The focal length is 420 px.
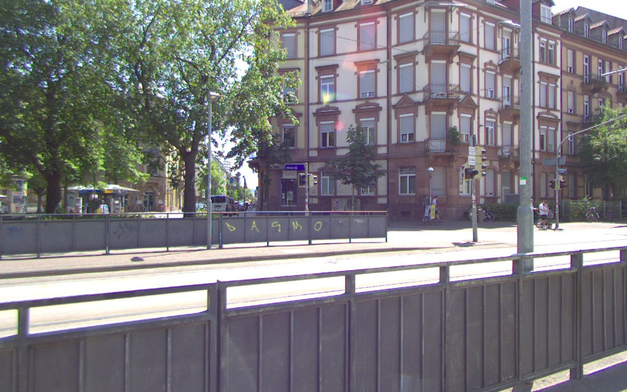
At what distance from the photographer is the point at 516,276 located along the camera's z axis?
25.8 feet

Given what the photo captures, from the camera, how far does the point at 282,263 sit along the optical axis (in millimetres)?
9347

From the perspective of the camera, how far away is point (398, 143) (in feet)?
102

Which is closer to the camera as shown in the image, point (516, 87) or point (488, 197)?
point (516, 87)

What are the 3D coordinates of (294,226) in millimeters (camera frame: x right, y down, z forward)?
(-571, 903, 12962)

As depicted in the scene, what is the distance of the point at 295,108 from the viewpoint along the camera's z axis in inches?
1354

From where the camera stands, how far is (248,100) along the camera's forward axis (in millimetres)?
16575

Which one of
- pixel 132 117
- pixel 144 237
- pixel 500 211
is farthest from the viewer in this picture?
pixel 500 211

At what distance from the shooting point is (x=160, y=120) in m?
18.3

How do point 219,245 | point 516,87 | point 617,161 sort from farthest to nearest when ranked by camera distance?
1. point 617,161
2. point 219,245
3. point 516,87

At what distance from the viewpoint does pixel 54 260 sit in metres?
8.80

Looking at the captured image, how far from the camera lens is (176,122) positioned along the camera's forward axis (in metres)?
20.7

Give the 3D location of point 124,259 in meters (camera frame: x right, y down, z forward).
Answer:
(-4.07, 1.33, 9.10)

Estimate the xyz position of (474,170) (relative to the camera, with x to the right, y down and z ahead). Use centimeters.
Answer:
(588, -90, 1522)

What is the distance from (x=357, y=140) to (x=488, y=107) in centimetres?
1156

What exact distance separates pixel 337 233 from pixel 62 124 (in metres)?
13.4

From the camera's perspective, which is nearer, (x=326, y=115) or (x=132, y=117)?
(x=132, y=117)

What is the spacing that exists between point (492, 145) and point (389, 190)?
905 cm

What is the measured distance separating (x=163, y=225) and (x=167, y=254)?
1422mm

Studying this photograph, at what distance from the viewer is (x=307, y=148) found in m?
34.3

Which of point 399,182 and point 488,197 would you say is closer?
point 488,197

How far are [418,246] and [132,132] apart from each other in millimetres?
12725

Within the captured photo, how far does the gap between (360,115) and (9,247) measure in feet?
87.0
